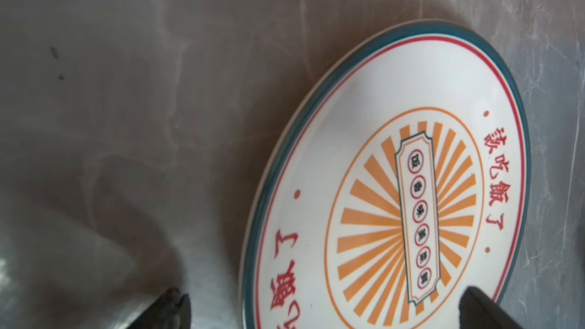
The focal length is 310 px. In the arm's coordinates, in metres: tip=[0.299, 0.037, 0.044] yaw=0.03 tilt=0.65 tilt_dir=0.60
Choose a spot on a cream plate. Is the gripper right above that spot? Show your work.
Cream plate: at (388, 214)
Spot straight below the gripper: (285, 269)
Error right in the image ~ 0.055 m
Error up in the image ~ 0.006 m
Image right, in the arm's axes = (cos(yaw), sin(yaw)) = (cos(0.03), sin(0.03)) = (1.000, 0.030)
Image up, in the arm's axes = (-sin(yaw), cos(yaw)) = (-0.030, 1.000)
Move = error right * image right + error up * image up = 0.055 * (1.000, 0.030) + 0.006 * (-0.030, 1.000) = (0.055, 0.008) m
Goal = tip + move = (0.299, 0.037) + (0.055, 0.008) = (0.354, 0.045) m
Distance to move = sqrt(0.055**2 + 0.008**2) = 0.056 m
Lined up (within 0.02 m)? 0.056 >= 0.02, so no
